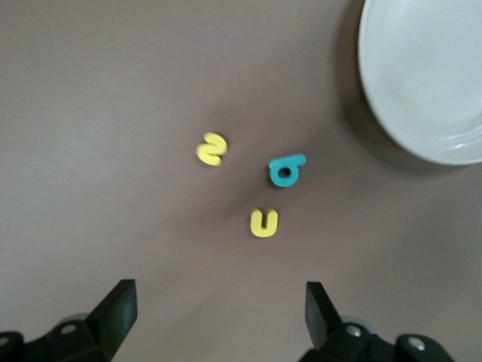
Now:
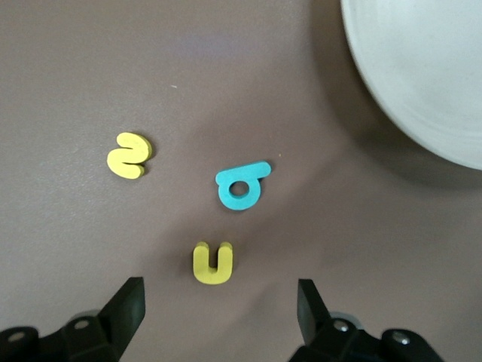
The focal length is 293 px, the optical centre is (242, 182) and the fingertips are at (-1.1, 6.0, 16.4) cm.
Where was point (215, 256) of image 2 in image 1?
[266, 217]
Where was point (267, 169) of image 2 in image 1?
[303, 159]
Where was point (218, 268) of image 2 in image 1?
[268, 226]
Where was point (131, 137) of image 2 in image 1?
[214, 136]
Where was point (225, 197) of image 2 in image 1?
[275, 177]
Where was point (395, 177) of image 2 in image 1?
[385, 166]
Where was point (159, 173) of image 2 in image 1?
[230, 160]
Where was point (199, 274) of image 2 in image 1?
[254, 230]
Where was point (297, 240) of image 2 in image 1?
[321, 208]
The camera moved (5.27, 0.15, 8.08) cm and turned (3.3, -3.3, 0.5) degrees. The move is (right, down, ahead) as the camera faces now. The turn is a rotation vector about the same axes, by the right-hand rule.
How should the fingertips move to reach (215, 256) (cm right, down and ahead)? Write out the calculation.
Same point in image 1: (266, 217)
Lens distortion: small
With the camera's turn undone = (266, 217) rotated by (-3.3, 3.3, -0.5) degrees = (284, 234)
Disparity in x = 284 − 215 = 69 px
Pixels from centre = 284 − 242 = 42 px
Depth = (focal length × move right − pixels from centre × move ahead) / disparity = (293 × 5.27 − 42 × 8.08) / 69 = (1544.11 − 339.36) / 69 = 1204.75 / 69 = 17.5 cm
Right of the camera = (x − centre x) × depth / focal length = (215 − 242) × 17.5 / 293 = -1.6 cm
Down from the camera = (y − centre y) × depth / focal length = (256 − 182) × 17.5 / 293 = 4.4 cm
From the fingertips = (right, down, depth) − fingertips = (-1.6, 4.4, 17.5) − (-1.1, 6.0, 16.4) = (-0.5, -1.6, 1.1) cm
Would the fingertips close on that exact spot? maybe
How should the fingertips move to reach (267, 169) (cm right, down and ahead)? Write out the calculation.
Same point in image 1: (303, 159)
Lens distortion: small
With the camera's turn undone = (303, 159) rotated by (-3.3, 3.3, -0.5) degrees = (321, 175)
Disparity in x = 321 − 267 = 54 px
Pixels from centre = 321 − 242 = 79 px
Depth = (focal length × move right − pixels from centre × move ahead) / disparity = (293 × 5.27 − 79 × 8.08) / 54 = (1544.11 − 638.32) / 54 = 905.79 / 54 = 16.8 cm
Right of the camera = (x − centre x) × depth / focal length = (267 − 242) × 16.8 / 293 = 1.4 cm
Down from the camera = (y − centre y) × depth / focal length = (169 − 182) × 16.8 / 293 = -0.7 cm
From the fingertips = (right, down, depth) − fingertips = (1.4, -0.7, 16.8) − (-1.1, 6.0, 16.4) = (2.5, -6.7, 0.4) cm
Would the fingertips close on that exact spot? no
